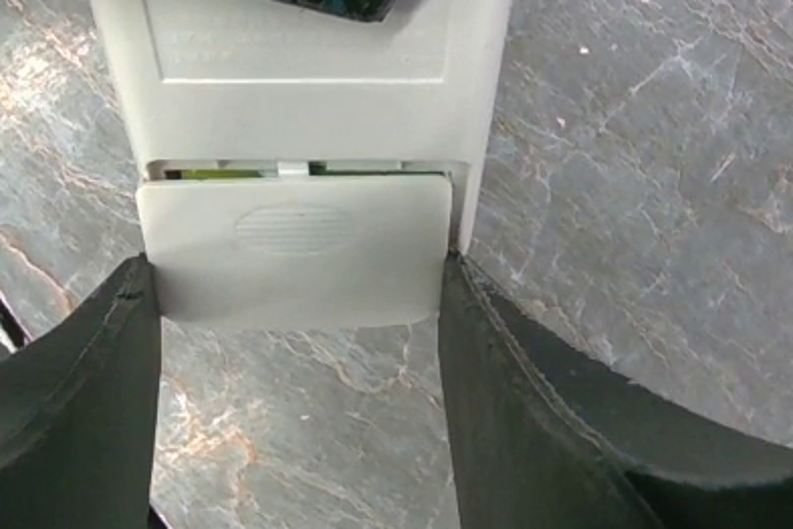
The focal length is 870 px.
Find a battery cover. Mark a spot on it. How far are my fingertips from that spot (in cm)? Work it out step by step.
Where the fingertips would meet: pixel (304, 275), depth ≈ 14.9 cm
Battery cover: pixel (293, 257), depth ≈ 13.8 cm
Ahead = object depth − fingertip depth = 13.8 − 14.9 = -1.1 cm
Right of the fingertips ≈ -0.2 cm
Down from the fingertips ≈ -0.4 cm
Straight-line distance = √(ahead² + right² + down²) = √((-1.1)² + (-0.2)² + (-0.4)²) = 1.2 cm
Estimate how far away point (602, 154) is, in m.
0.31
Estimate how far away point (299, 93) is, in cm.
11.7
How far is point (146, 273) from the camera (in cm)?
13.2
